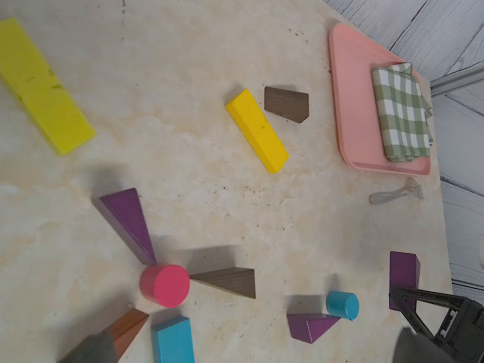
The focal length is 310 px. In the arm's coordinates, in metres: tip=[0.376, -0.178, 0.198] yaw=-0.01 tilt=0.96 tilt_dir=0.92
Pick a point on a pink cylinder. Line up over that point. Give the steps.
Pink cylinder: at (165, 283)
Spot straight below the gripper: (83, 290)
Gap right in the picture: about 0.049 m
Gap up in the picture: about 0.003 m
Picture right, in the arm's axes = (cos(yaw), sin(yaw)) = (cos(-0.01), sin(-0.01)) = (1.000, -0.010)
Picture up, in the arm's axes = (-sin(yaw), cos(yaw)) = (0.010, 1.000)
Move = gap right * picture right + gap up * picture up = 0.049 * (1.000, -0.010) + 0.003 * (0.010, 1.000) = (0.049, 0.003) m
Target = tip + move = (0.376, -0.178) + (0.049, 0.003) = (0.425, -0.175) m
Distance to move = sqrt(0.049^2 + 0.003^2) = 0.049 m
Lined up before the move (within 0.02 m)? 0.049 >= 0.02, so no
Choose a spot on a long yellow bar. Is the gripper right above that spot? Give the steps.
Long yellow bar: at (3, 41)
Spot straight below the gripper: (83, 290)
Gap right in the picture: about -0.072 m
Gap up in the picture: about 0.153 m
Picture right, in the arm's axes = (cos(yaw), sin(yaw)) = (cos(-0.01), sin(-0.01)) = (1.000, -0.010)
Picture up, in the arm's axes = (-sin(yaw), cos(yaw)) = (0.010, 1.000)
Move = gap right * picture right + gap up * picture up = -0.072 * (1.000, -0.010) + 0.153 * (0.010, 1.000) = (-0.070, 0.154) m
Target = tip + move = (0.376, -0.178) + (-0.070, 0.154) = (0.306, -0.024) m
Distance to move = sqrt((-0.070)^2 + 0.154^2) = 0.169 m
Lined up (within 0.02 m)? 0.169 >= 0.02, so no
